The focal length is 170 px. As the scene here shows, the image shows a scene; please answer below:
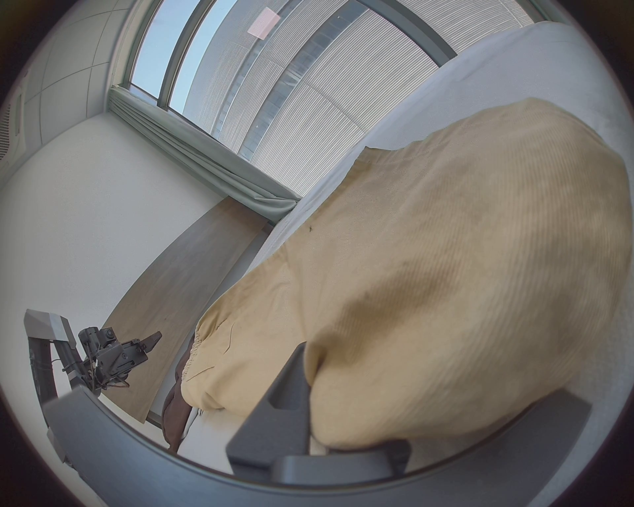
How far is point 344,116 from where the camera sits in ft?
2.75

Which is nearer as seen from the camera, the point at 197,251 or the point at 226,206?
the point at 197,251

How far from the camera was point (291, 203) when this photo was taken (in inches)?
46.59

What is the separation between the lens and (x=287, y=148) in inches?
41.81

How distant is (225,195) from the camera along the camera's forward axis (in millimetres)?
1224

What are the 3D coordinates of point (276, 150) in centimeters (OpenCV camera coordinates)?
(-27.7, -73.8, 109.0)

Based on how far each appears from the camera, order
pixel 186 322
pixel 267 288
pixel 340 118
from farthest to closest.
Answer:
pixel 340 118
pixel 186 322
pixel 267 288

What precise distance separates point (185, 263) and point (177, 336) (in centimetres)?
40.1

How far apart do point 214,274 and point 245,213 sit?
1.876ft

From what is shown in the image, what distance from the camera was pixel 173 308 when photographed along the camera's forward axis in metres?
0.69

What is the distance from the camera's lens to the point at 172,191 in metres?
0.99

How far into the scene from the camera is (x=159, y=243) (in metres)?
0.81

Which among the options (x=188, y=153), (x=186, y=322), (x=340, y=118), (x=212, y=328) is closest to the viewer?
(x=212, y=328)

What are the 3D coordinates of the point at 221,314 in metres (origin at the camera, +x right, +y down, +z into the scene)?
(-0.222, 0.141, 0.359)

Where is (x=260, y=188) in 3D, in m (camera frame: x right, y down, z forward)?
(-0.402, -0.469, 1.155)

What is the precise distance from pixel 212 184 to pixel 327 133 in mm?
880

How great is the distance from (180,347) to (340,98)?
1.57m

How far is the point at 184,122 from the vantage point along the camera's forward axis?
894mm

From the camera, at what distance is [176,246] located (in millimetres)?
846

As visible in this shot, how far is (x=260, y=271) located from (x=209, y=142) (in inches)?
48.03

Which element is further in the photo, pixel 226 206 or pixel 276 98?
pixel 226 206

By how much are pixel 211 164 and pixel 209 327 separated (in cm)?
118.0

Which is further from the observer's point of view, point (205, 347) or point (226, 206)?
point (226, 206)
